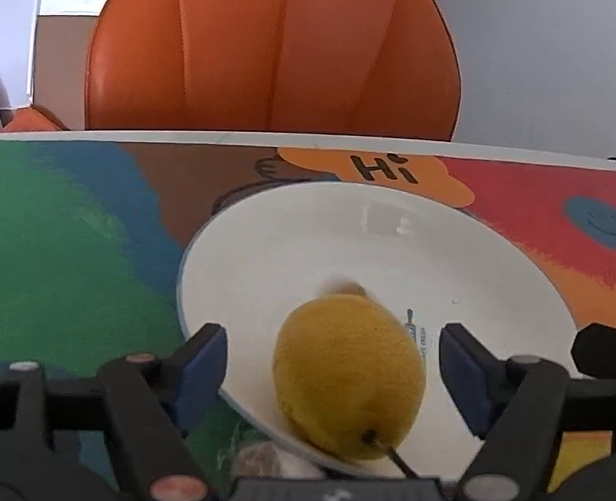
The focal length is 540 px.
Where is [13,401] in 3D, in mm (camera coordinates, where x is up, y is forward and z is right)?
(-30, 88, -56)

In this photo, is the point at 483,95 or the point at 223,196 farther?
the point at 483,95

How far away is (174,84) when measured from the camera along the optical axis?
614mm

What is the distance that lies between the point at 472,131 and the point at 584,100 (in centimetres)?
49.3

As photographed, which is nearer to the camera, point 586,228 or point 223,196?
point 223,196

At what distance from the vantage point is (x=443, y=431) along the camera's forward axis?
22.8 cm

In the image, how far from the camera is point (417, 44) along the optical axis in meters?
0.64

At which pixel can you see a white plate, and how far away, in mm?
(271, 232), 293 mm

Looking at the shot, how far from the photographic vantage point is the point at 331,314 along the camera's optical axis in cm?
19.8

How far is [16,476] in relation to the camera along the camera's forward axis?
60 millimetres

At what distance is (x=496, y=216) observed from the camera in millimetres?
417

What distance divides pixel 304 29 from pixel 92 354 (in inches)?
21.43

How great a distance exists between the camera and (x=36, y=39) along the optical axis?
1453mm

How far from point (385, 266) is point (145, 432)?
0.807 feet

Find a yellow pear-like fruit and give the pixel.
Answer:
[349, 375]

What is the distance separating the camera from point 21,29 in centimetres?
148.6

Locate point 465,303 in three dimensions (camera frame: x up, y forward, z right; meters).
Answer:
(-0.032, 0.301, 0.091)

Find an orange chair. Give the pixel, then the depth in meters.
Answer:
(271, 31), 0.647 meters

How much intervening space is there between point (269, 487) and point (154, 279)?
0.791 ft

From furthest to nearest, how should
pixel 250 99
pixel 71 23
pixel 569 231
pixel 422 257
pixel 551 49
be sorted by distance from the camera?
pixel 71 23 > pixel 551 49 > pixel 250 99 > pixel 569 231 > pixel 422 257
